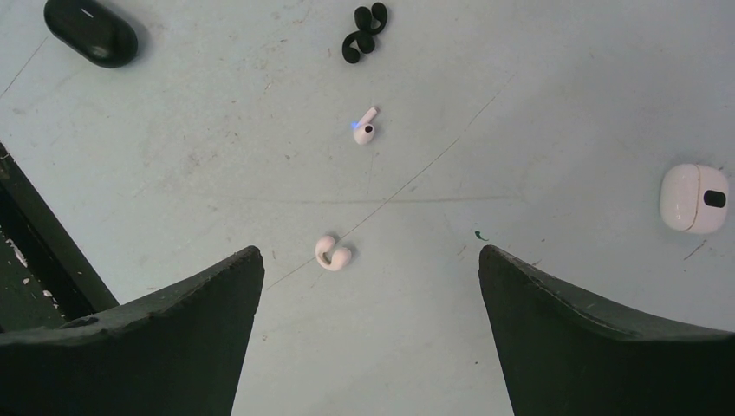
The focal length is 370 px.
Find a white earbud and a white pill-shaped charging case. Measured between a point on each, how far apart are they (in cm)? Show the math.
White earbud: at (325, 244), depth ≈ 28.2 cm
White pill-shaped charging case: at (695, 188), depth ≈ 28.1 cm
Difference in the image plane ≈ 28.5 cm
Depth difference = 28.2 - 28.1 = 0.1 cm
Distance = √(difference in the image plane² + depth difference²) = √(28.5² + 0.1²) = 28.5 cm
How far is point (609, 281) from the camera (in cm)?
29.6
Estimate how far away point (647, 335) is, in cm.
6.0
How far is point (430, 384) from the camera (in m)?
0.28
